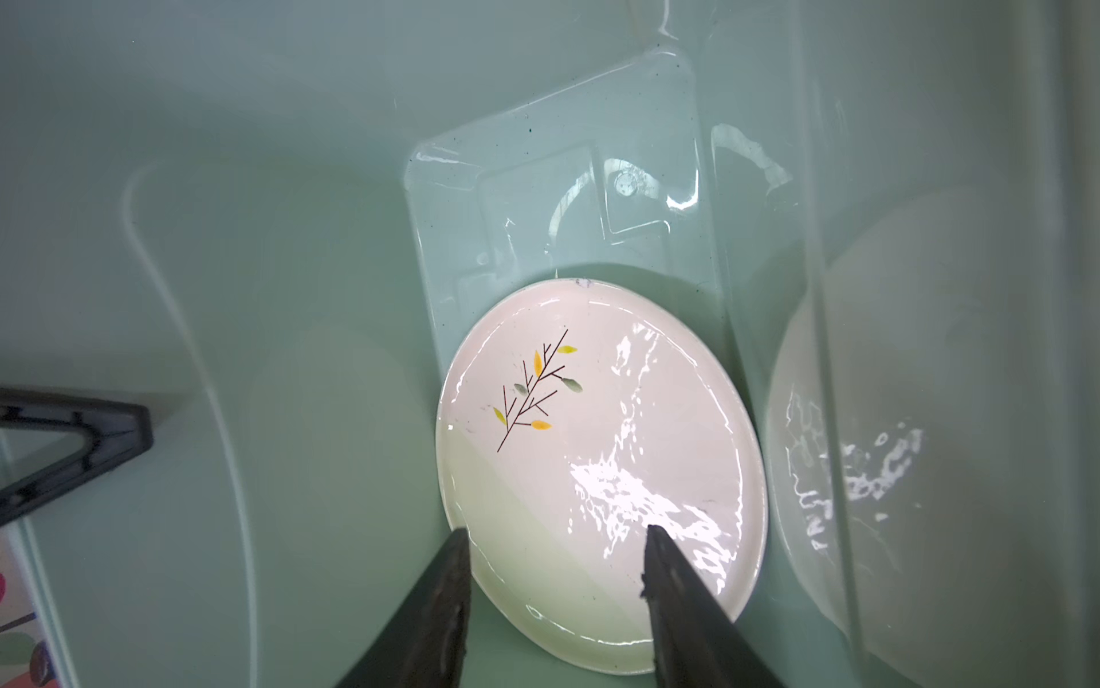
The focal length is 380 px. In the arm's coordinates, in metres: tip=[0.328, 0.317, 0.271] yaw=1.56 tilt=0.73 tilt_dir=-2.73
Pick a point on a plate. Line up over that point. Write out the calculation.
Plate: pixel (597, 438)
Where the gripper would land: (636, 474)
Gap right in the picture ~ -0.022 m
Gap up in the picture ~ 0.018 m
Picture right, in the arm's axes = (cos(yaw), sin(yaw)) = (cos(1.56), sin(1.56)) = (0.011, 1.000)
Picture up, in the arm's axes = (-sin(yaw), cos(yaw)) = (-1.000, 0.011)
Move = gap right * picture right + gap up * picture up = -0.022 * (0.011, 1.000) + 0.018 * (-1.000, 0.011) = (-0.018, -0.022) m
Target = tip + move = (0.328, 0.317) + (-0.018, -0.022) = (0.310, 0.295) m
Distance to move = sqrt((-0.018)**2 + (-0.022)**2) = 0.028 m
Lined up before moving (within 0.02 m)? 0.028 >= 0.02, so no
